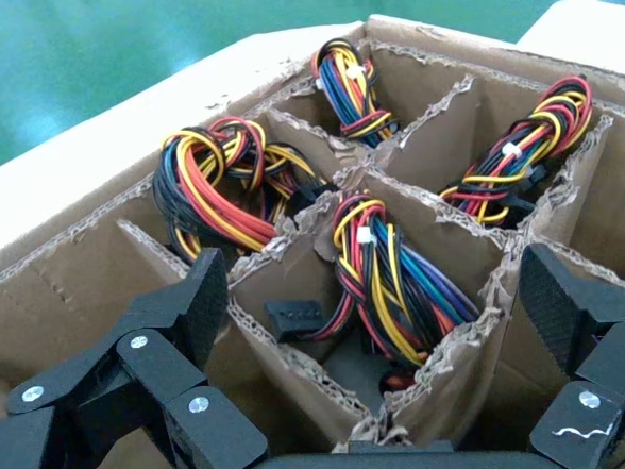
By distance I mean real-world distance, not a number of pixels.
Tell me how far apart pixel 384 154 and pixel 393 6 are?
8.368 feet

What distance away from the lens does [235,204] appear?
261mm

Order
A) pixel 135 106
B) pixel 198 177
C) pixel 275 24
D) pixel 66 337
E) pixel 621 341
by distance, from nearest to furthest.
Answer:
pixel 621 341
pixel 198 177
pixel 66 337
pixel 135 106
pixel 275 24

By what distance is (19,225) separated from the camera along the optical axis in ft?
0.709

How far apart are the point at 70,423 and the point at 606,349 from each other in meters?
0.113

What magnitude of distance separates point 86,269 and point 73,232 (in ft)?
0.069

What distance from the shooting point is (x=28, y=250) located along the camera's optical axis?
213mm

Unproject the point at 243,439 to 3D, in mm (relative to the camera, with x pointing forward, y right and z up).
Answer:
(78, -11, -34)

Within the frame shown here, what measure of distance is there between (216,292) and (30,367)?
0.142 m

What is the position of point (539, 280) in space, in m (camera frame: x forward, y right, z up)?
(0.137, 0.069, -0.014)

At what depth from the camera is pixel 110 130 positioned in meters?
0.290

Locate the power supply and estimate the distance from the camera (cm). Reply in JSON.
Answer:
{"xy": [389, 291], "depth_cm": 16.2}

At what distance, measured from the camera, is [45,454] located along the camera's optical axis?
8.1cm

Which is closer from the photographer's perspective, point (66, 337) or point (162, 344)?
point (162, 344)

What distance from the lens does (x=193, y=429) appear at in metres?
0.082

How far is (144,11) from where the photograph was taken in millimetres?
2781

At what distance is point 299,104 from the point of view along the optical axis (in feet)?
0.921

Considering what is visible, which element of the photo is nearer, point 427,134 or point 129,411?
point 129,411
